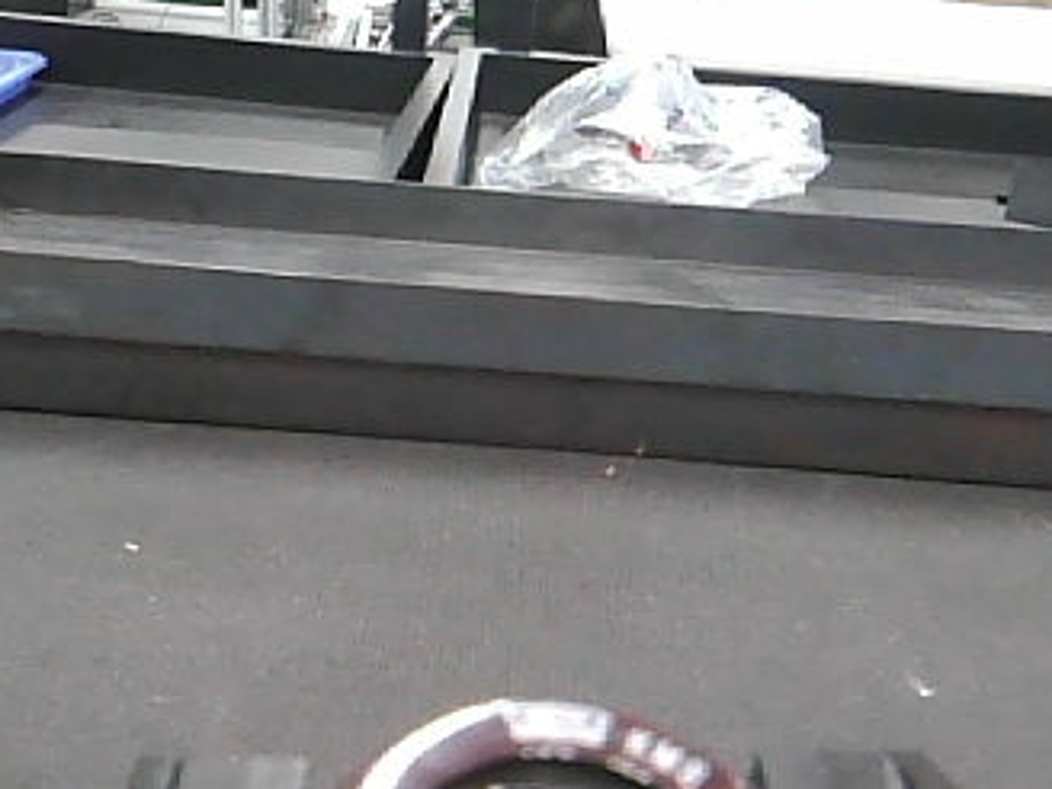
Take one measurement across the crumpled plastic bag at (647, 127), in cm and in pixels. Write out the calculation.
Real size: about 27.8 cm
Edge pixels: (522, 118), (823, 140)
Apparent size = sqrt((823 - 522)^2 + (140 - 118)^2) = 302 px
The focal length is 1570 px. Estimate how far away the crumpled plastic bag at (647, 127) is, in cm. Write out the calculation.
Distance = focal length * real size / apparent size = 1570 * 27.8 / 302 = 144.5 cm
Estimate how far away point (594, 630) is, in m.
0.595
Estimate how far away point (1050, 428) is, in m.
0.728
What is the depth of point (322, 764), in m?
0.515
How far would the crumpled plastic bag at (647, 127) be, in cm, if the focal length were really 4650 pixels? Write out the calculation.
Distance = focal length * real size / apparent size = 4650 * 27.8 / 302 = 428.0 cm
